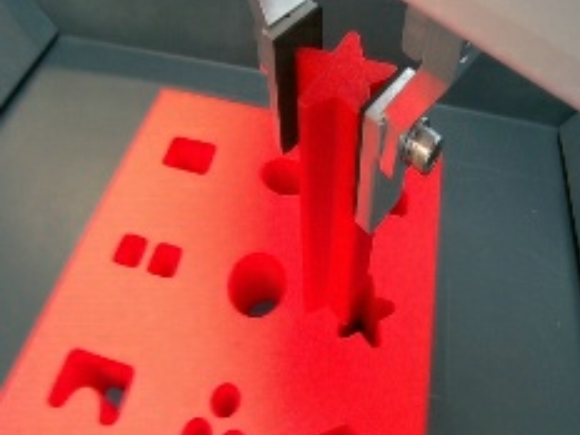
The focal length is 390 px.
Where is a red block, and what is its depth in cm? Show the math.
Position in the image: (176, 383)
Edge pixels: (63, 273), (426, 403)
Apparent size = sqrt((426 - 63)^2 + (403 - 273)^2) = 386 px
Actual size ≈ 23.0 cm
Depth = focal length * actual size / apparent size = 390 * 23.0 / 386 = 23.2 cm
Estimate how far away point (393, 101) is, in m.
0.110
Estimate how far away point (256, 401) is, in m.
0.213
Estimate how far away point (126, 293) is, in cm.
24.1
